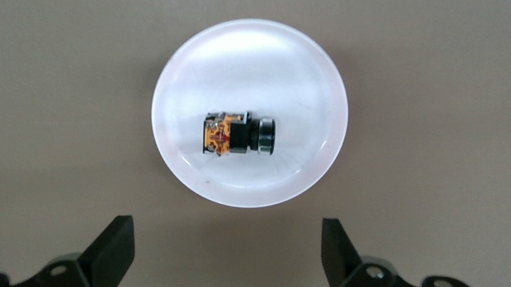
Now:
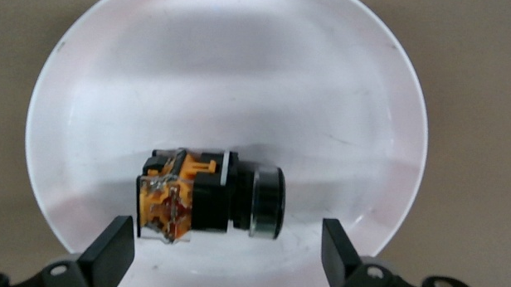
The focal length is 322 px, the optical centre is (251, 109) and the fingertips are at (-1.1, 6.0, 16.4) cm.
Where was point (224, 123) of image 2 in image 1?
[244, 97]
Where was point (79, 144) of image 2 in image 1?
[171, 110]
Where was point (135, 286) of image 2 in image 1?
[198, 189]
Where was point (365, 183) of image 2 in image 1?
[320, 130]
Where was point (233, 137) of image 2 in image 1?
[249, 105]
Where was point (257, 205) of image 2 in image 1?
[261, 137]
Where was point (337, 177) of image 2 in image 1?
[305, 127]
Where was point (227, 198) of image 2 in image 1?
[246, 130]
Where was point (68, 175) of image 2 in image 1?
[165, 126]
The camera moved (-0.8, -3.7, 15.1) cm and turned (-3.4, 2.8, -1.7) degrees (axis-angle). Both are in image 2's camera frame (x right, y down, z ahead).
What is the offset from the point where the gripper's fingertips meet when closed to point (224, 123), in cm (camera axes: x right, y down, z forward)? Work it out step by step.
In image 1: (244, 97)
Lens distortion: small
With the camera's turn undone = (244, 97) rotated by (3.4, -2.8, 1.7) degrees = (229, 77)
Parallax in y = 77 − 123 = -46 px
Pixels from centre = 77 − 109 = -32 px
Depth = (focal length × move down − pixels from centre × move ahead) / parallax = (322 × (-3.7) − (-32) × 15.1) / (-46) = (-1191.4 − (-483.2)) / (-46) = -708.2 / (-46) = 15.4 cm
Right of the camera = (x − centre x) × depth / focal length = (224 − 251) × 15.4 / 322 = -1.3 cm
Down from the camera = (y − centre y) × depth / focal length = (123 − 109) × 15.4 / 322 = 0.7 cm
Offset = (right, down, depth) − fingertips = (-1.3, 0.7, 15.4) − (-1.1, 6.0, 16.4) = (-0.2, -5.3, -1.0) cm
Is that point where the fingertips would close? no
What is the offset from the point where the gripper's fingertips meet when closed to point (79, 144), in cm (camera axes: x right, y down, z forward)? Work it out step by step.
In image 1: (171, 110)
Lens distortion: small
With the camera's turn undone = (171, 110) rotated by (3.4, -2.8, 1.7) degrees = (154, 88)
Parallax in x = 154 − 79 = 75 px
Pixels from centre = 154 − 251 = -97 px
Depth = (focal length × move right − pixels from centre × move ahead) / parallax = (322 × (-0.8) − (-97) × 15.1) / 75 = (-257.6 − (-1464.7)) / 75 = 1207.1 / 75 = 16.1 cm
Right of the camera = (x − centre x) × depth / focal length = (79 − 251) × 16.1 / 322 = -8.6 cm
Down from the camera = (y − centre y) × depth / focal length = (144 − 109) × 16.1 / 322 = 1.8 cm
Offset = (right, down, depth) − fingertips = (-8.6, 1.8, 16.1) − (-1.1, 6.0, 16.4) = (-7.5, -4.2, -0.3) cm
Is that point where the fingertips would close? no
